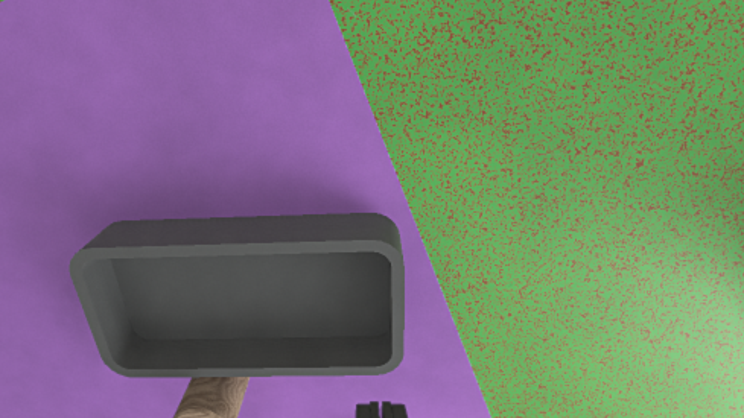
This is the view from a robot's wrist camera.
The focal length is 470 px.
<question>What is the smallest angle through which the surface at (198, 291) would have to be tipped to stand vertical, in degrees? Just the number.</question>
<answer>90</answer>
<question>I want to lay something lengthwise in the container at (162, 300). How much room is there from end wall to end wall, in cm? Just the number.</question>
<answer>15.9</answer>
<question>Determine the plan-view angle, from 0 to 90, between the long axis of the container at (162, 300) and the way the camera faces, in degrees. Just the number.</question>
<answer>90</answer>
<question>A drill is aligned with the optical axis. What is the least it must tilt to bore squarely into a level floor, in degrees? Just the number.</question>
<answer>23</answer>
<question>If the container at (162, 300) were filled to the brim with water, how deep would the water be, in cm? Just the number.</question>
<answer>2.7</answer>
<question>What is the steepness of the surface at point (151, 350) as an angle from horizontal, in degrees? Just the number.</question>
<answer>90</answer>
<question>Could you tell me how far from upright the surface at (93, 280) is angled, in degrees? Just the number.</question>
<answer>1</answer>
